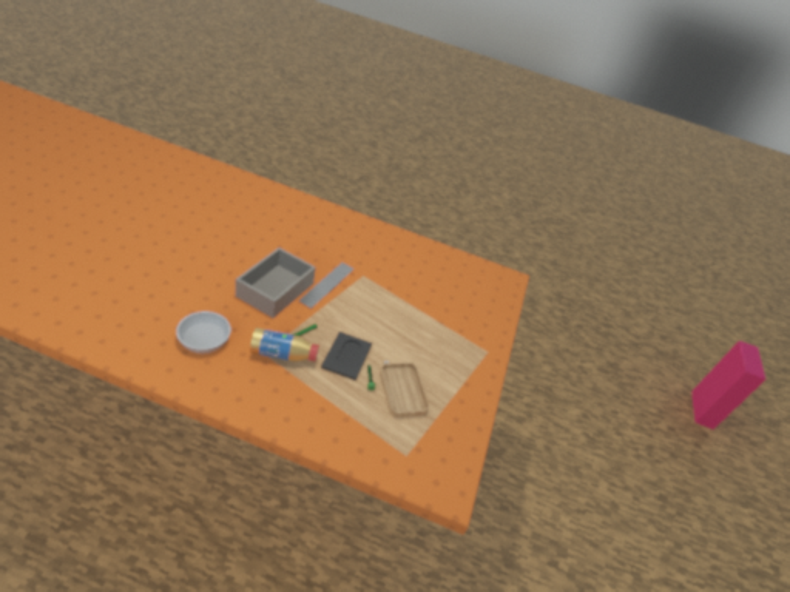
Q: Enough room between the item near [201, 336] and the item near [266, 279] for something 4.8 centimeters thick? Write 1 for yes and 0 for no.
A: 1
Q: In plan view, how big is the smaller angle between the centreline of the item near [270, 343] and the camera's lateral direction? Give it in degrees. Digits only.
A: 6
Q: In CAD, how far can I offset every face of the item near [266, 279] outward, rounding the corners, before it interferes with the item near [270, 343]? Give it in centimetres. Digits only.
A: 5.9
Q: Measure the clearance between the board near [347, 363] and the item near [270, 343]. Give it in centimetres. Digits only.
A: 1.2
